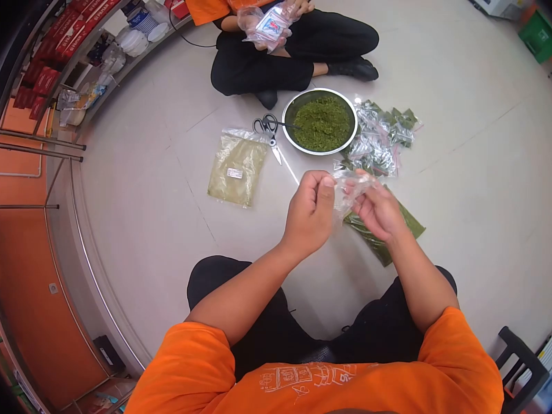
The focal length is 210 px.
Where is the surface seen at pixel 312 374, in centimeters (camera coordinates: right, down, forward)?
(4.7, 23.6, 22.9)

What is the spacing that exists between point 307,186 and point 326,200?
3.3 cm

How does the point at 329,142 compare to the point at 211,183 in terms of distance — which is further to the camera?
the point at 211,183

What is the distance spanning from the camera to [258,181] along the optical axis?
2.345 ft

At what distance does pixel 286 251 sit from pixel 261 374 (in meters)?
0.191

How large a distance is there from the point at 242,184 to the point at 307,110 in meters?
0.325

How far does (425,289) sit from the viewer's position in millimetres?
304

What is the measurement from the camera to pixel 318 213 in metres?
0.282

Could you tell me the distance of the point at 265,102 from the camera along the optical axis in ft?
2.134

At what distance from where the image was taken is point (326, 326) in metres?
0.648

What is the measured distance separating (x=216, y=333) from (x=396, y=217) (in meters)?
0.378

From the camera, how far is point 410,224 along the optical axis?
1.865ft

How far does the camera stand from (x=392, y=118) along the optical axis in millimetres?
604

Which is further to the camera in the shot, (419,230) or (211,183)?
(211,183)

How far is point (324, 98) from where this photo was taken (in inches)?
24.90

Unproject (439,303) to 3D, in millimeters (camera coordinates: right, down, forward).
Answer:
(301, 177, 276)

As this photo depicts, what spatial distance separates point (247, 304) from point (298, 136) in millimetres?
542

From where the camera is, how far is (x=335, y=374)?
24.0cm

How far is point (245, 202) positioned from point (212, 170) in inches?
7.45

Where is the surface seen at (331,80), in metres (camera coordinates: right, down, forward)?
(0.197, -0.470, 0.671)
